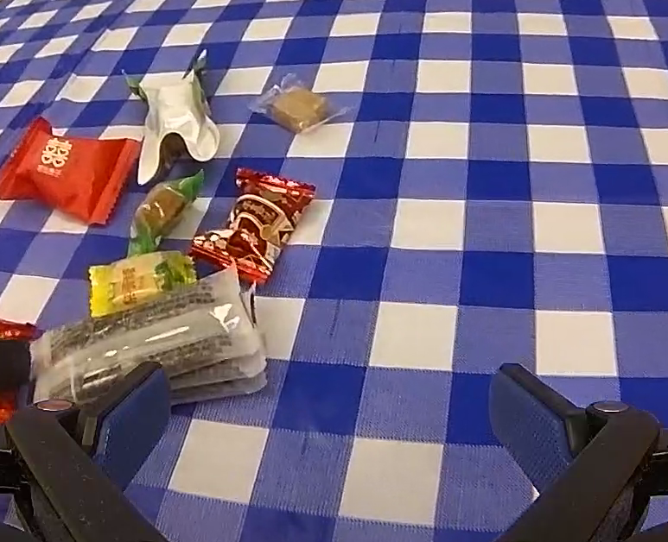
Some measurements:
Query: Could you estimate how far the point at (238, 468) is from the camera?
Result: 19.7 cm.
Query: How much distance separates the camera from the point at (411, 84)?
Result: Around 32.3 cm.
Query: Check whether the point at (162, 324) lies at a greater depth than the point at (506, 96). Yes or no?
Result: no
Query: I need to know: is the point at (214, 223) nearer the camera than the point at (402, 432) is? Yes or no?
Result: no
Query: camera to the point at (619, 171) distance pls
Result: 26.0 cm.
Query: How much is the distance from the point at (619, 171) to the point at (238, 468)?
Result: About 19.6 cm, straight-line.
